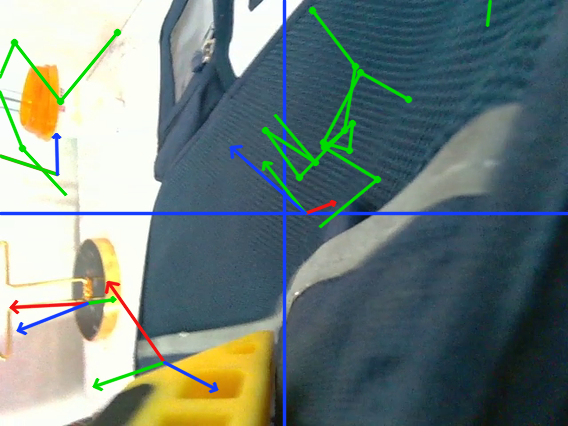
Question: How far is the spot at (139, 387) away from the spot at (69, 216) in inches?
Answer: 30

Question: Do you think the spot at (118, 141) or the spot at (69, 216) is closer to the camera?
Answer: spot at (118, 141)

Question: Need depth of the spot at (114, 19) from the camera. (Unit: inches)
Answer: 20

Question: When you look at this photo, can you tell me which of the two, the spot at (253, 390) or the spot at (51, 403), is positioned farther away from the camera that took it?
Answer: spot at (51, 403)

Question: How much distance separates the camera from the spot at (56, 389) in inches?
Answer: 24

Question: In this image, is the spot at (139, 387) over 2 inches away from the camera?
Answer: Yep.

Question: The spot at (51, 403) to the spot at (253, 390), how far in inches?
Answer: 29

